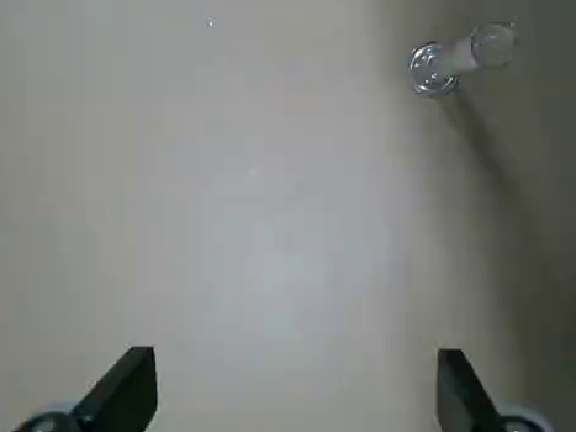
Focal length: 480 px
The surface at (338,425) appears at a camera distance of 64.8 cm.
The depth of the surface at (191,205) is 60.2 cm.
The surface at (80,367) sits 67.4 cm from the camera.
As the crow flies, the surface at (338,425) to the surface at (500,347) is 23.8 cm.
